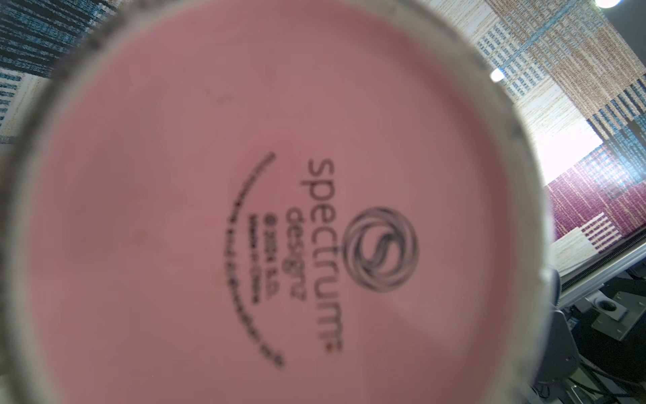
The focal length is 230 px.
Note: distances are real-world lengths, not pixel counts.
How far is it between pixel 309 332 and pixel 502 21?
29.86 inches

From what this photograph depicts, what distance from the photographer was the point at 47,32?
315mm

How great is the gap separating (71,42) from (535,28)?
90.0 cm

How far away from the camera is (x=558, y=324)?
24.7 cm

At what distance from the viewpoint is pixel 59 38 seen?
1.077 feet

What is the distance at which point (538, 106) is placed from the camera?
539mm

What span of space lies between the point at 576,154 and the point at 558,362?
531 millimetres

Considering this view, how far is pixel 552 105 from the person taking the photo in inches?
21.02

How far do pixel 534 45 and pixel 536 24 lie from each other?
42 mm

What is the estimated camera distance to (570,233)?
1.917 ft

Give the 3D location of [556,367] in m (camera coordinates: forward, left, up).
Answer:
(0.264, -0.288, -0.188)

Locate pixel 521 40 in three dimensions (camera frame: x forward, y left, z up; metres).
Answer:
(0.520, -0.489, 0.332)

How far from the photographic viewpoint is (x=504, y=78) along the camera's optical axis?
0.540m

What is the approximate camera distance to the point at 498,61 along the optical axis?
53.5 cm

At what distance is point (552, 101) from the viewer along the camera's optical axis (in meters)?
0.533

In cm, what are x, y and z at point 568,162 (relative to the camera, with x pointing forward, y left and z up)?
(55.2, -63.3, 7.4)
